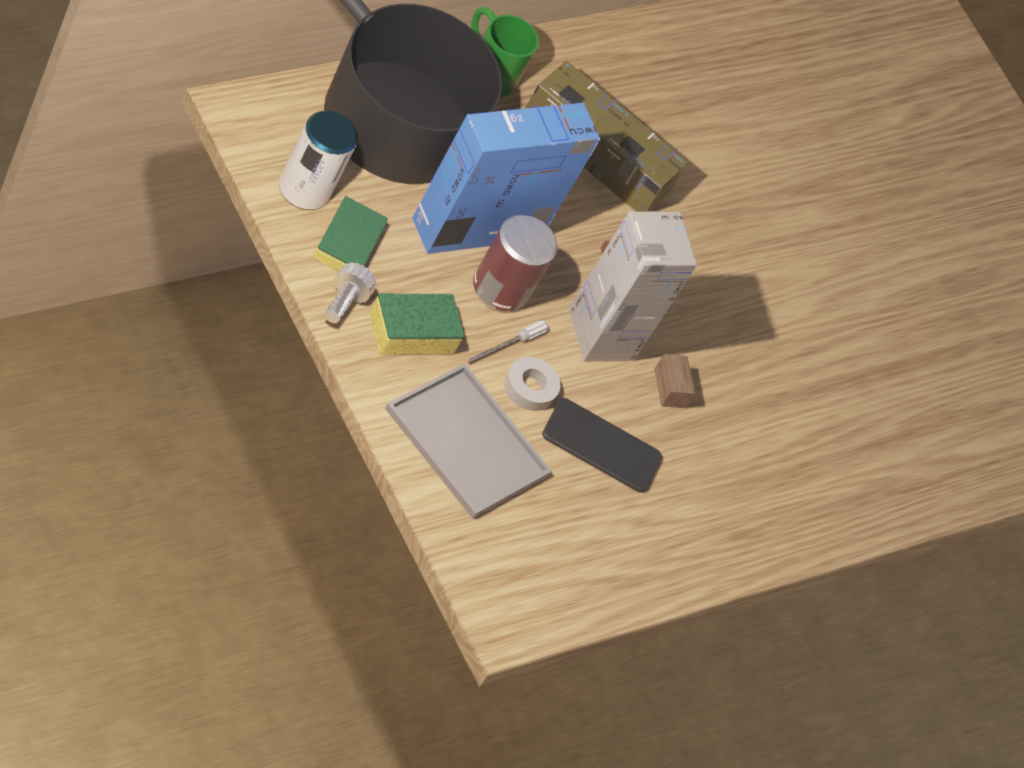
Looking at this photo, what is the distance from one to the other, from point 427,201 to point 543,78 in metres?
0.338

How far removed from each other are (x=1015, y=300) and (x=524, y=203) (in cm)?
73.6

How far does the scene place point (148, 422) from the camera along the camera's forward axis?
4.882 meters

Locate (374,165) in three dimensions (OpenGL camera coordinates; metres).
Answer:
(-0.171, 0.272, -4.098)

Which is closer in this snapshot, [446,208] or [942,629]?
[446,208]

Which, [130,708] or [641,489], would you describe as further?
[130,708]

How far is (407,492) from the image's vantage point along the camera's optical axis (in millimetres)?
3861

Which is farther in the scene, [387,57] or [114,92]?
[114,92]

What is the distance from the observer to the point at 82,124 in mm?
4531

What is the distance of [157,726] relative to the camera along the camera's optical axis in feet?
15.108

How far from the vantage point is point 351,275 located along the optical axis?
3955mm

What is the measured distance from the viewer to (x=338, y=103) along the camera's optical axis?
4.089 m

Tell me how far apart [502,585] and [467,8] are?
119.5 centimetres

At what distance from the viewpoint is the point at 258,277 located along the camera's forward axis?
16.735 ft

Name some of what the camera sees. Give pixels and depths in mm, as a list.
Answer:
- box (504, 174): 3970 mm

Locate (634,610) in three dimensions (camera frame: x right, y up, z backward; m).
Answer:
(0.144, -0.267, -3.879)

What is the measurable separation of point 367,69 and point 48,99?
0.501 meters

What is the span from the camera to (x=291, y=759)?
4.649 m
